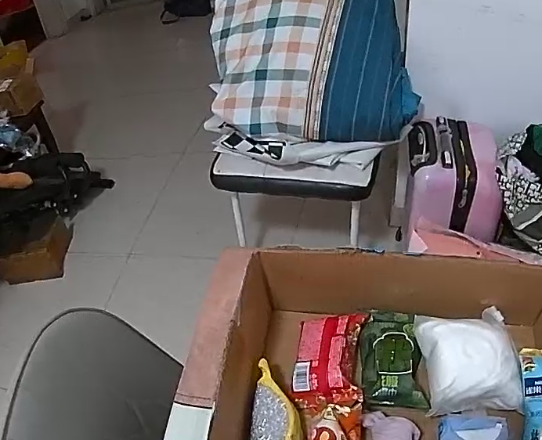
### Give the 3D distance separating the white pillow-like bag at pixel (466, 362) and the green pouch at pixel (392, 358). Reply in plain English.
It comes to 7.7 cm.

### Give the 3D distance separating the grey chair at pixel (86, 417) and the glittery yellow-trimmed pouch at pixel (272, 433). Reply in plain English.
It comes to 20.6 cm.

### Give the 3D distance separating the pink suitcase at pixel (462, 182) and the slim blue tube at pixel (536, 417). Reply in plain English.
It comes to 77.0 cm.

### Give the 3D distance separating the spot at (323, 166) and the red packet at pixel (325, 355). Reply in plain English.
It comes to 80.1 cm.

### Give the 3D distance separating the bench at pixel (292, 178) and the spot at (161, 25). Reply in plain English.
It comes to 279.4 cm.

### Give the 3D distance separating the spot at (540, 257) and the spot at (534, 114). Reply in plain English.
It comes to 42.9 cm.

